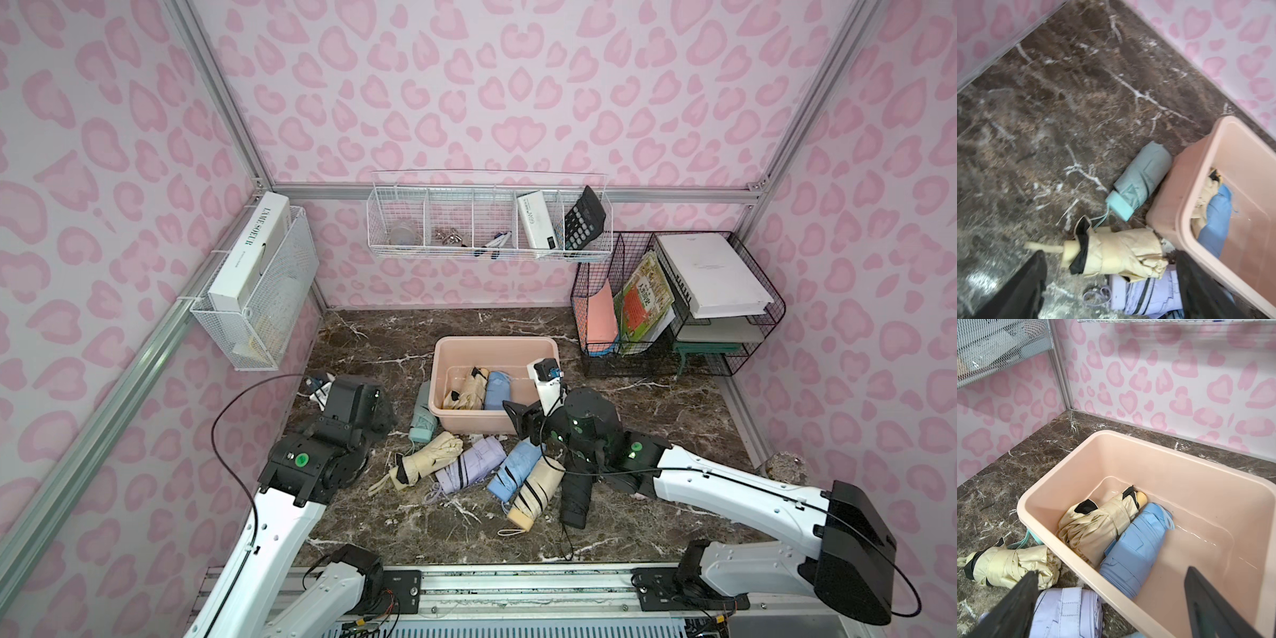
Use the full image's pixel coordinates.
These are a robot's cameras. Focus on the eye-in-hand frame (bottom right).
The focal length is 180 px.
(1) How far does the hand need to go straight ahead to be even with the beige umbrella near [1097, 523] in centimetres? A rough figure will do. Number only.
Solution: 17
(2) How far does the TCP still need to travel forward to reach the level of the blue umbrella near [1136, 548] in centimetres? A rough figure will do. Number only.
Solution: 15
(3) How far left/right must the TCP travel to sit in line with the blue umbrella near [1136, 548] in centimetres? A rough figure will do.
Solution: 5 to the right
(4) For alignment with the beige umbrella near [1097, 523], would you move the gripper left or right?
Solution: left
